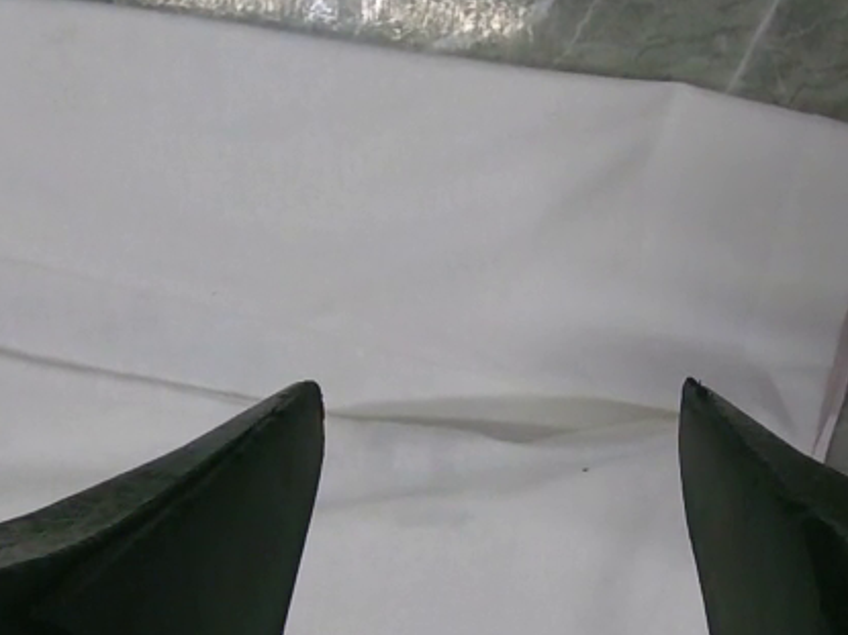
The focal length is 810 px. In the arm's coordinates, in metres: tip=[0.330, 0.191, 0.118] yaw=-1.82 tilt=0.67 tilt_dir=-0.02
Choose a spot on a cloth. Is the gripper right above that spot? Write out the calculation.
Cloth: pixel (368, 227)
Where the gripper would land: (572, 290)
Offset right in the image ~ -0.065 m
Offset up in the image ~ 0.019 m
Image right, in the arm's axes = (cos(yaw), sin(yaw)) = (cos(-1.82), sin(-1.82)) = (-0.247, -0.969)
Image up, in the arm's axes = (-sin(yaw), cos(yaw)) = (0.969, -0.247)
Move = offset right * image right + offset up * image up = -0.065 * (-0.247, -0.969) + 0.019 * (0.969, -0.247) = (0.034, 0.058) m
New position = tip + move = (0.330, 0.191) + (0.034, 0.058) = (0.364, 0.249) m
Length of the move = sqrt(0.034**2 + 0.058**2) = 0.067 m
Lined up (within 0.02 m)? 0.067 >= 0.02, so no
